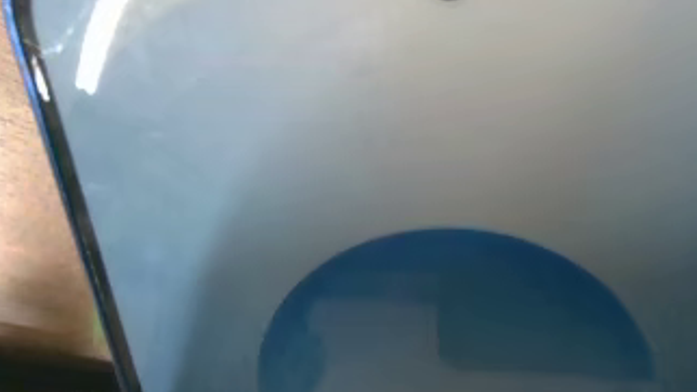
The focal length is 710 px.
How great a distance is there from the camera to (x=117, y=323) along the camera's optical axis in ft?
0.255

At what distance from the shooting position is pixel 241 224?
0.070 metres

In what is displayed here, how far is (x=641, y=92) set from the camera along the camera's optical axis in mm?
57

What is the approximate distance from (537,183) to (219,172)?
0.029 meters

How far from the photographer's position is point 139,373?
3.13 inches

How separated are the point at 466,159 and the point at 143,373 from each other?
4.3cm

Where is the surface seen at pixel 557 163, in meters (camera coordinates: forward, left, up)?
(0.061, -0.019, 0.003)

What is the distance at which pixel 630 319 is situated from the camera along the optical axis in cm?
6.5

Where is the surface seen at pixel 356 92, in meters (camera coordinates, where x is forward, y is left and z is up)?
(0.063, -0.001, 0.009)

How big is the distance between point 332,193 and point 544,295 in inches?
0.89

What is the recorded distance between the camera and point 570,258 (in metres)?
0.064

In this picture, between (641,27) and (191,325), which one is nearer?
(641,27)

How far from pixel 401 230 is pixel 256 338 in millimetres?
20

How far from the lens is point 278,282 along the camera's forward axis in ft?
0.236

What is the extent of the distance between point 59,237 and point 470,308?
1.071 ft

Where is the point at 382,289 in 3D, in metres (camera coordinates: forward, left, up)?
(0.070, -0.003, -0.009)

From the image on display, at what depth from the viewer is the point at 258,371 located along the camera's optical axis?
76 millimetres

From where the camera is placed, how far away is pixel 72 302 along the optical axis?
42.1cm
